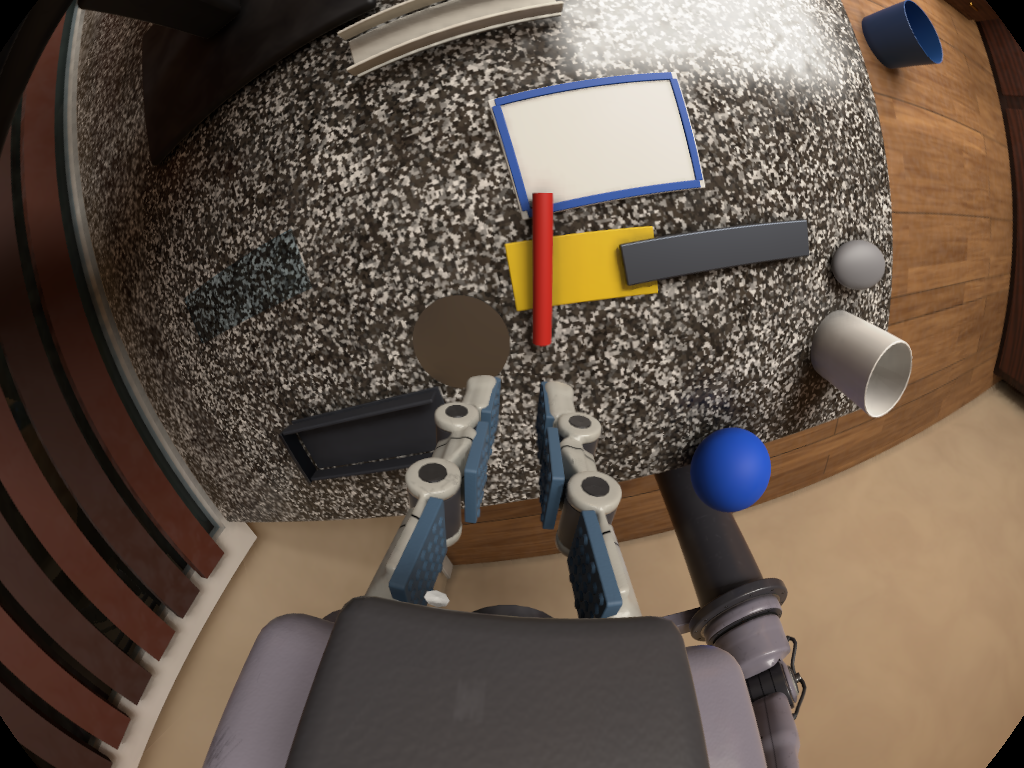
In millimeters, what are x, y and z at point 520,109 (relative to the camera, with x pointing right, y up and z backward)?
(7, 241, -260)

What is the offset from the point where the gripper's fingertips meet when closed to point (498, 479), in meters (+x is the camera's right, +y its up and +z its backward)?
(-0.019, -0.103, -0.307)

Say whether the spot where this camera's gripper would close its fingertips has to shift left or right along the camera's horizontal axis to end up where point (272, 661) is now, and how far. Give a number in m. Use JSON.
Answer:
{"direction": "left", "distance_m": 0.035}

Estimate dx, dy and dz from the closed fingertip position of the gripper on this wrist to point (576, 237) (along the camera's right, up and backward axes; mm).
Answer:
(57, 149, -173)

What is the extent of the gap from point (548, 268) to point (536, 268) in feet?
0.035

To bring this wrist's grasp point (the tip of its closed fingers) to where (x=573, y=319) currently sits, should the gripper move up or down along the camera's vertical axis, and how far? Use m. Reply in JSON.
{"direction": "up", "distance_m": 0.079}

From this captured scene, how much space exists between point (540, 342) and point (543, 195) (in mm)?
134

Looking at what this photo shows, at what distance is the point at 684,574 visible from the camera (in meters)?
1.338

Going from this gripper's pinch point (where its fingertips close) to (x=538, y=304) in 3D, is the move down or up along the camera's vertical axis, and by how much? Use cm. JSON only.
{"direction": "up", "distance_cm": 8.7}

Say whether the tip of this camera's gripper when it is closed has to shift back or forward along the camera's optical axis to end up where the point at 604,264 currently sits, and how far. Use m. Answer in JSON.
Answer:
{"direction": "forward", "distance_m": 0.183}

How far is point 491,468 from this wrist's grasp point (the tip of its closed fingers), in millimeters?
313

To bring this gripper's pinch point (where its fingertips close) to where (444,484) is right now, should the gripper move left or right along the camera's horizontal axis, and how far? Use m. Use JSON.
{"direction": "left", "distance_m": 0.019}

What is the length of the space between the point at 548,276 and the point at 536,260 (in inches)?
0.70

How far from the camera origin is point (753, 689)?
0.942ft

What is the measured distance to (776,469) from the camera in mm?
1395

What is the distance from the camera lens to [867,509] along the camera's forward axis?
3.736 feet

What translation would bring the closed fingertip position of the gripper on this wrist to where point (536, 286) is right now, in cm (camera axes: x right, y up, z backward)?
(2.0, 10.2, -18.0)

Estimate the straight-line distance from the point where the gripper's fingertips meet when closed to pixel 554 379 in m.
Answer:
0.246

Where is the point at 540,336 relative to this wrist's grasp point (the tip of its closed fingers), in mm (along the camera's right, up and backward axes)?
(25, 60, -200)

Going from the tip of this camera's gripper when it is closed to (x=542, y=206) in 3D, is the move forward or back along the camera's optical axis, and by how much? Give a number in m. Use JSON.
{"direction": "forward", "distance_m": 0.144}
